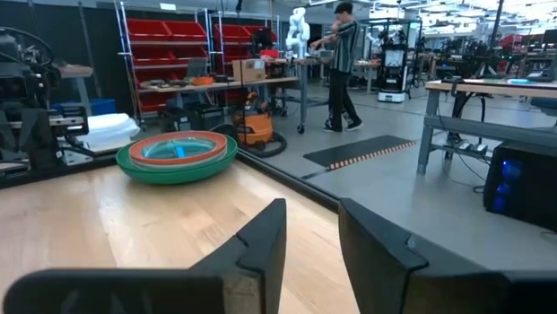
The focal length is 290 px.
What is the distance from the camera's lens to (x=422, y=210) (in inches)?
80.34

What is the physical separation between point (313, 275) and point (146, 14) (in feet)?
15.23

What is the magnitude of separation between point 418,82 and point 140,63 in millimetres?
4786

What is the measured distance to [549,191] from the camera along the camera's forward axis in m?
1.80

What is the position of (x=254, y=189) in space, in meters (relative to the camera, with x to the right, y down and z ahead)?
(-0.045, 0.061, 0.535)

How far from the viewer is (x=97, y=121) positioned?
232.7 cm

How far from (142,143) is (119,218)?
21.3 cm

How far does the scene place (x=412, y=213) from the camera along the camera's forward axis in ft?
6.58

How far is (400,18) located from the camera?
510.4 centimetres

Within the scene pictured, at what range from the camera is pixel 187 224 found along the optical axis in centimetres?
42.9

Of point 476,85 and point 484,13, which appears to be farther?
point 484,13

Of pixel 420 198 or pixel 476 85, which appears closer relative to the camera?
pixel 476 85

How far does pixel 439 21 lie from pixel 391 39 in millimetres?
807

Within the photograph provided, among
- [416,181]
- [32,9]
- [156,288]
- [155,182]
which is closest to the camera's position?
[156,288]

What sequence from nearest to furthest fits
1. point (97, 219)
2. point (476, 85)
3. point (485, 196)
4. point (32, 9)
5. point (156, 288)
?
point (156, 288), point (97, 219), point (476, 85), point (485, 196), point (32, 9)

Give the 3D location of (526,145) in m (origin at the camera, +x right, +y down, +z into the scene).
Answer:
(1.643, -0.074, 1.867)

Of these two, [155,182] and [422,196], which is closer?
[155,182]

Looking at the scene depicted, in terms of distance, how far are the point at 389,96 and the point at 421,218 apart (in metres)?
3.94

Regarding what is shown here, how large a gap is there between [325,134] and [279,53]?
1275 mm

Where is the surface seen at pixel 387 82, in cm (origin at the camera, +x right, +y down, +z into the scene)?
(203.2, -140.0, 538.3)

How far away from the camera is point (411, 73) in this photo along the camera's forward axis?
526.6 centimetres

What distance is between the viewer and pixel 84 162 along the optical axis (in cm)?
63.4

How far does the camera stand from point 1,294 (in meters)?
0.31
